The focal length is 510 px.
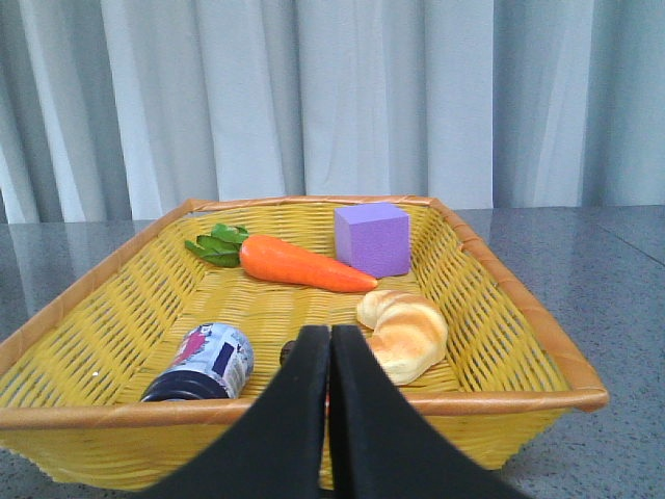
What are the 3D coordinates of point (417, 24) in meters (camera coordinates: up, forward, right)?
(0.287, 0.696, 0.119)

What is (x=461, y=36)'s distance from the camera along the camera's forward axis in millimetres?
676

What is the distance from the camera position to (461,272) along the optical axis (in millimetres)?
406

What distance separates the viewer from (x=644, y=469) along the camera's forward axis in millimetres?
264

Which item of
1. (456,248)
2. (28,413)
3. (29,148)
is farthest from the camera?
(29,148)

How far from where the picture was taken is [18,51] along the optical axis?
0.713 m

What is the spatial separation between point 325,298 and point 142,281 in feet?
0.507

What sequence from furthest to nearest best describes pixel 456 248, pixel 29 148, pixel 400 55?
pixel 29 148
pixel 400 55
pixel 456 248

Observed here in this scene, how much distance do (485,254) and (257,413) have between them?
0.334 meters

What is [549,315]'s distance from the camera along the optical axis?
277mm

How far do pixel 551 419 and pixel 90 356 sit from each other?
25.3 centimetres

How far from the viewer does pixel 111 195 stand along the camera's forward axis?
0.791 meters

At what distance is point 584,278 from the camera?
503 millimetres

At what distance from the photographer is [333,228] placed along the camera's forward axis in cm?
56.2

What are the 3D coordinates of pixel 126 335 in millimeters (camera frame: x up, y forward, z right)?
(-67, 355, -140)

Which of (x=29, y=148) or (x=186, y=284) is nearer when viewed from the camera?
(x=186, y=284)

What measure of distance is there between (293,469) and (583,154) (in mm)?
781

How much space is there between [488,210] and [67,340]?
0.595 metres

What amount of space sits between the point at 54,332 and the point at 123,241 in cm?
40.2

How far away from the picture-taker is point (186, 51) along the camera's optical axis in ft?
2.329

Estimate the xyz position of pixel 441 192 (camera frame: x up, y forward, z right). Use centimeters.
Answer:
(6.6, 75.3, 16.5)

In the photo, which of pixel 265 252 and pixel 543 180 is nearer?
pixel 265 252
